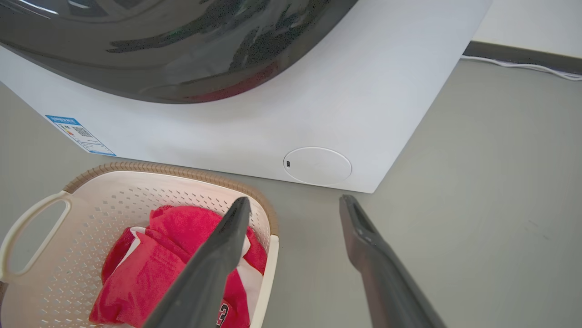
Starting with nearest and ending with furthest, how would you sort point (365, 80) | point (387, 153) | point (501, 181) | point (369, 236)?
point (369, 236)
point (365, 80)
point (387, 153)
point (501, 181)

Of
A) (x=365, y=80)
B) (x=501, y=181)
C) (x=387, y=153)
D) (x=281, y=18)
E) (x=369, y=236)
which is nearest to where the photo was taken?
(x=369, y=236)

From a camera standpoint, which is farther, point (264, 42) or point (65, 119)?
point (65, 119)

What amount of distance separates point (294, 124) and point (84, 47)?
0.225 m

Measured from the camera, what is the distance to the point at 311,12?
0.132 metres

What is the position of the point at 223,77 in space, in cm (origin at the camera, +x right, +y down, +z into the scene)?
(-5.9, -7.6, 19.5)

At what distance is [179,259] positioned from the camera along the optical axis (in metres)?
0.316

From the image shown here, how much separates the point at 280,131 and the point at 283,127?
0.010 metres

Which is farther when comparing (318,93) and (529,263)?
(529,263)

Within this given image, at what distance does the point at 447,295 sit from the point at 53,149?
0.958 meters

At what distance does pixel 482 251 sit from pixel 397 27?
45.7 cm

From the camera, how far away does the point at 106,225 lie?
340 millimetres

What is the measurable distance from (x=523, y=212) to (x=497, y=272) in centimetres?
15.8

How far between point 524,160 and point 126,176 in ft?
2.713

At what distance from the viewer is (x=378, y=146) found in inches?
11.33

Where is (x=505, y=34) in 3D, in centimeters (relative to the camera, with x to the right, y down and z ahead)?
(71.7, -43.2, 69.1)

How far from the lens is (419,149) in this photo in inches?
20.67

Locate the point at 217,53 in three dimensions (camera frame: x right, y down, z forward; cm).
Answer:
(-5.9, -8.9, 17.7)

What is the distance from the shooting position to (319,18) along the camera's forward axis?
134 millimetres

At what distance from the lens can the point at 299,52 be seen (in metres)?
0.158

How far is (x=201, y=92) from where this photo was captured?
214 millimetres

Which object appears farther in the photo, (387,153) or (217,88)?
(387,153)

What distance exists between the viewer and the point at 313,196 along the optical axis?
0.453 metres
